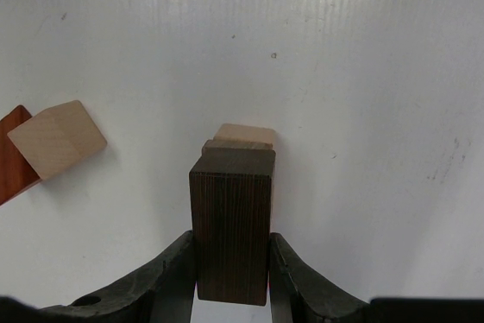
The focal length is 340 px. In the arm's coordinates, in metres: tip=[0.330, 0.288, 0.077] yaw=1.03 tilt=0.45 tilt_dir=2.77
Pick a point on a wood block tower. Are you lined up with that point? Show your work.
Wood block tower: pixel (243, 136)
Where the gripper would land: (233, 239)
Gap right in the picture: about 0.001 m
Gap up in the picture: about 0.036 m
Picture right, in the arm's axes = (cos(yaw), sin(yaw)) = (cos(1.03), sin(1.03)) = (0.515, 0.857)
Picture up, in the arm's axes = (-sin(yaw), cos(yaw)) = (-0.857, 0.515)
Move = gap right * picture right + gap up * picture up = 0.001 * (0.515, 0.857) + 0.036 * (-0.857, 0.515) = (-0.030, 0.019) m
Target = tip + move = (0.330, 0.288) + (-0.030, 0.019) = (0.300, 0.307) m
Length of the move = sqrt((-0.030)^2 + 0.019^2) = 0.036 m
Lined up (within 0.02 m)? 0.036 >= 0.02, so no
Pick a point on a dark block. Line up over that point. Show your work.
Dark block: pixel (232, 223)
Where the gripper would land: (233, 239)
Gap right in the picture: about 0.001 m
Gap up in the picture: about 0.017 m
Picture right, in the arm's axes = (cos(yaw), sin(yaw)) = (cos(1.03), sin(1.03)) = (0.515, 0.857)
Picture up, in the arm's axes = (-sin(yaw), cos(yaw)) = (-0.857, 0.515)
Move = gap right * picture right + gap up * picture up = 0.001 * (0.515, 0.857) + 0.017 * (-0.857, 0.515) = (-0.014, 0.010) m
Target = tip + move = (0.330, 0.288) + (-0.014, 0.010) = (0.316, 0.298) m
Length of the move = sqrt((-0.014)^2 + 0.010^2) = 0.017 m
Lined up already (within 0.02 m)? 0.017 < 0.02, so yes
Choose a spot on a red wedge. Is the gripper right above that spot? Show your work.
Red wedge: pixel (3, 161)
Where the gripper would land: (233, 239)
Gap right in the picture: about -0.135 m
Gap up in the picture: about 0.021 m
Picture right, in the arm's axes = (cos(yaw), sin(yaw)) = (cos(1.03), sin(1.03)) = (0.515, 0.857)
Picture up, in the arm's axes = (-sin(yaw), cos(yaw)) = (-0.857, 0.515)
Move = gap right * picture right + gap up * picture up = -0.135 * (0.515, 0.857) + 0.021 * (-0.857, 0.515) = (-0.088, -0.105) m
Target = tip + move = (0.330, 0.288) + (-0.088, -0.105) = (0.242, 0.183) m
Length of the move = sqrt((-0.088)^2 + (-0.105)^2) = 0.137 m
Lined up (within 0.02 m)? 0.137 >= 0.02, so no
